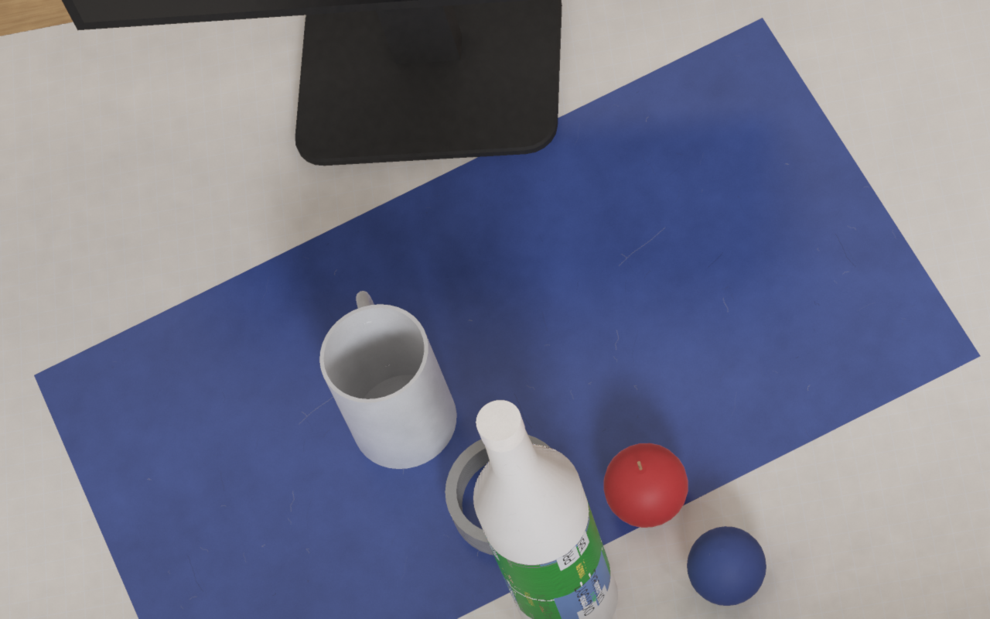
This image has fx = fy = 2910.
Q1. The mug: how wide in cm?
A1. About 8 cm

Q2. how wide is the ball, more than 3.2 cm? Write 1 for yes and 0 for no.
A2. 1

Q3. What's the distance to the ball from the camera position in cm?
A3. About 211 cm

